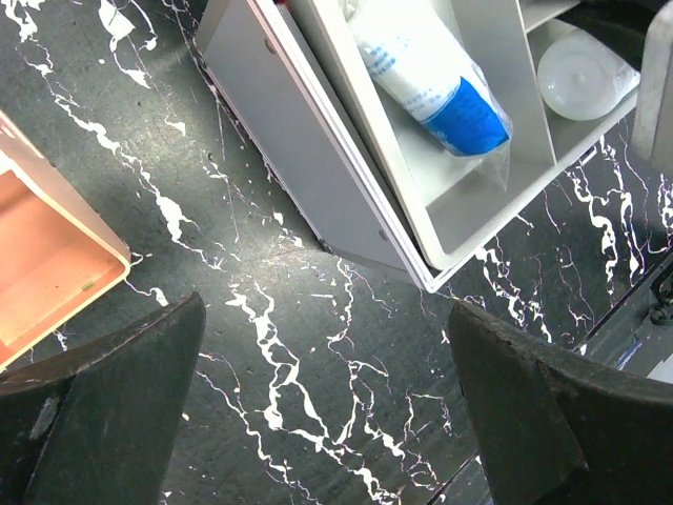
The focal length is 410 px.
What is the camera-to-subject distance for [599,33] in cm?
17.9

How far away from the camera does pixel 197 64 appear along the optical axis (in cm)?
24.4

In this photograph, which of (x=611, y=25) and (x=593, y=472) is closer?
(x=593, y=472)

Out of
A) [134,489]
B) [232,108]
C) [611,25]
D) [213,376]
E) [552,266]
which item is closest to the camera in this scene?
[134,489]

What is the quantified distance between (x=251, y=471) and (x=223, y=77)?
27.1 cm

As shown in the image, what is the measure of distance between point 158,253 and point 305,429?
0.569ft

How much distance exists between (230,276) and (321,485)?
0.627 ft

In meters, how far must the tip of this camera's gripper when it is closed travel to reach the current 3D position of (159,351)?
0.058

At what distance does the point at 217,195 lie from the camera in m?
0.262

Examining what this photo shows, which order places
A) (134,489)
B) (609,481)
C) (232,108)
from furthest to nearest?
(232,108) → (134,489) → (609,481)

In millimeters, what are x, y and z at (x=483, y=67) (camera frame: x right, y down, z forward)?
(78, -94, 206)

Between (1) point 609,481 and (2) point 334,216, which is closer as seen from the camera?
(1) point 609,481

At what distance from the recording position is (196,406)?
278 mm

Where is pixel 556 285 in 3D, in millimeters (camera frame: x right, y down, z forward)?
(229, 30, 411)

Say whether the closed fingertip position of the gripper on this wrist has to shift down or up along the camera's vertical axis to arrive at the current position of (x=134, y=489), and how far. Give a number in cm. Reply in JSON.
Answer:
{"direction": "down", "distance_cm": 3.8}

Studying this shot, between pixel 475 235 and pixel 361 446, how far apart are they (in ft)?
0.746

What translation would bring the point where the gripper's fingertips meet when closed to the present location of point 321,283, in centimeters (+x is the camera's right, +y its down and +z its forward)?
(-0.4, 0.2, 15.3)

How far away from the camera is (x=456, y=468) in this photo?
1.292 ft

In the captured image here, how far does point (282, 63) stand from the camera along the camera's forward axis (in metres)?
0.161

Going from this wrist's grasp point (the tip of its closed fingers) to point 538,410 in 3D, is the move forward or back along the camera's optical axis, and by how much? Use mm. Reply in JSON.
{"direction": "back", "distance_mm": 65}

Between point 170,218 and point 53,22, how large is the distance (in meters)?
0.116

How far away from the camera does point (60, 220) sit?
226mm

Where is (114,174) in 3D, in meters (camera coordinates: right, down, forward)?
(-0.124, -0.047, 0.236)

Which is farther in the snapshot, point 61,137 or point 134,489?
point 61,137

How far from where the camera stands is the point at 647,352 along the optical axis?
0.502 m

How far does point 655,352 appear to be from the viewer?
0.509 metres

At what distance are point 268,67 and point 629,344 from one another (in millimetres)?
524
